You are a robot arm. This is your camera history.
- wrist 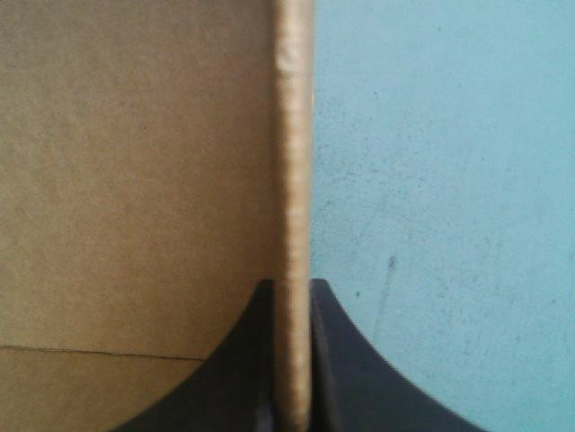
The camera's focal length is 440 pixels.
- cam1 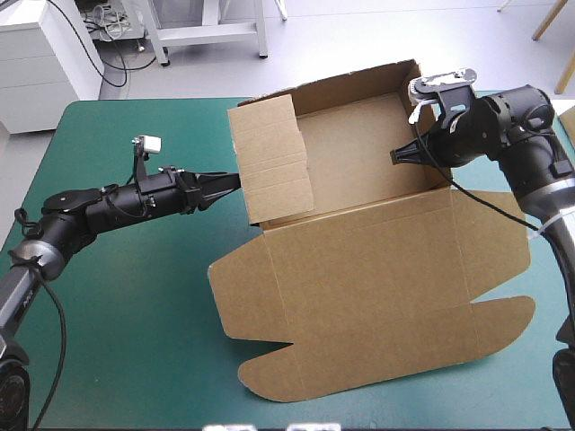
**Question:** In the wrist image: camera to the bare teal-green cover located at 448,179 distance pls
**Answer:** 14.8 inches

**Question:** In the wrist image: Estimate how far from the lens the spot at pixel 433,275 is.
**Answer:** 14.1 inches

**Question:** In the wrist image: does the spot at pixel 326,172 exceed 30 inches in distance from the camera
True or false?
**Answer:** false

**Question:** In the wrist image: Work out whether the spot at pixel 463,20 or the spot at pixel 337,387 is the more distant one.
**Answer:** the spot at pixel 463,20

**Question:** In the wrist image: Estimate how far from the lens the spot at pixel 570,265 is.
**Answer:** 14.3 inches

